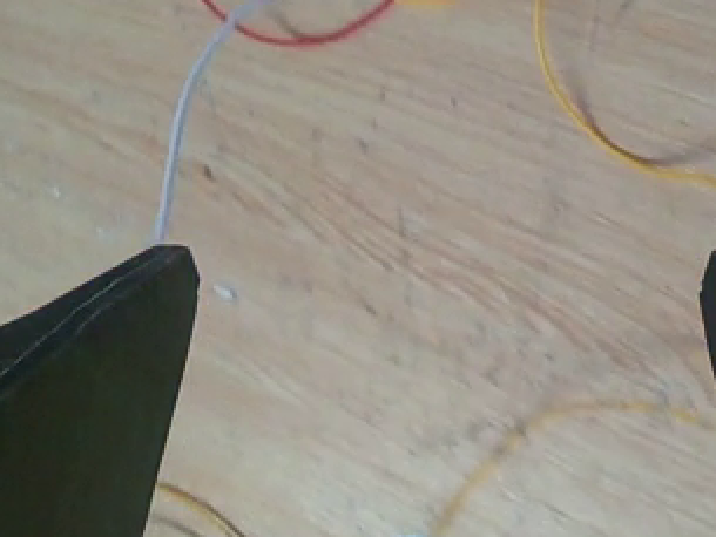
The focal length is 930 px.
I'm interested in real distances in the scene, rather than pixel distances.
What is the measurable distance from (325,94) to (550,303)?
0.099m

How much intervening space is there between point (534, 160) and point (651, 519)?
11.2 cm

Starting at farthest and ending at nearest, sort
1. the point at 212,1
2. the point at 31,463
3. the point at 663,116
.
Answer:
the point at 212,1 > the point at 663,116 > the point at 31,463

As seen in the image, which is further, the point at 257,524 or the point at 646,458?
the point at 257,524

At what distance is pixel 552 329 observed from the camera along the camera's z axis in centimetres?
27.8

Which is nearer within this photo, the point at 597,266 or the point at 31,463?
the point at 31,463

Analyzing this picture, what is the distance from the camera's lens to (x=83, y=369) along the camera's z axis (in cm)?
11.4

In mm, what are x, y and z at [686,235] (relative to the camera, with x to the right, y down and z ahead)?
(94, -9, 256)

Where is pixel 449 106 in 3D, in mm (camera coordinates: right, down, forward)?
(29, -50, 283)

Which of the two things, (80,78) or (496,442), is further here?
(80,78)

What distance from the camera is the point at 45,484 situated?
0.107m

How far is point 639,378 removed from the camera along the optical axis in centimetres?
26.8

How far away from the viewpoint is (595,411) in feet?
0.905

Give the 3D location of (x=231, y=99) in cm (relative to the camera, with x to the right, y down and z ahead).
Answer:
(-4.3, -5.8, 31.7)

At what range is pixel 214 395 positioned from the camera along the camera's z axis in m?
0.336

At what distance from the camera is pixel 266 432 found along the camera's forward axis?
1.079 feet

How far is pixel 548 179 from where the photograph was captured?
27.2 centimetres

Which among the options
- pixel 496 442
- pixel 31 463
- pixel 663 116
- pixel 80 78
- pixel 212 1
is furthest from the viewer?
pixel 80 78

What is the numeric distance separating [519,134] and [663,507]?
0.118 m

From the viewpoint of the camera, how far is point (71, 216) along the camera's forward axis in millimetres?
354

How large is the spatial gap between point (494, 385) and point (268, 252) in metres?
0.089

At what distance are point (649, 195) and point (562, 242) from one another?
0.030 m
